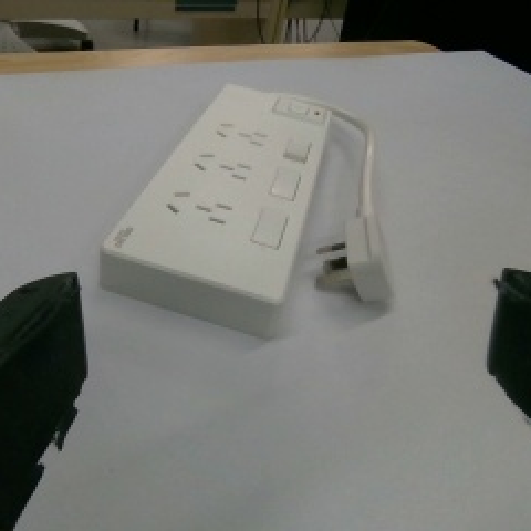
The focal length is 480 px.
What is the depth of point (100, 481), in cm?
16.5
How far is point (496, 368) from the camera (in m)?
0.090
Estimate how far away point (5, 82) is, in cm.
36.8
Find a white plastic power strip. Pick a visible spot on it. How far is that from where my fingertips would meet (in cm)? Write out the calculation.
Where the fingertips would meet: pixel (275, 297), depth ≈ 11.4 cm
White plastic power strip: pixel (200, 246), depth ≈ 22.5 cm
Forward = object depth - fingertip depth = 22.5 - 11.4 = 11.1 cm
Right of the fingertips ≈ -2.6 cm
Down from the fingertips ≈ -1.6 cm
Distance = √(forward² + right² + down²) = √(11.1² + (-2.6)² + (-1.6)²) = 11.5 cm
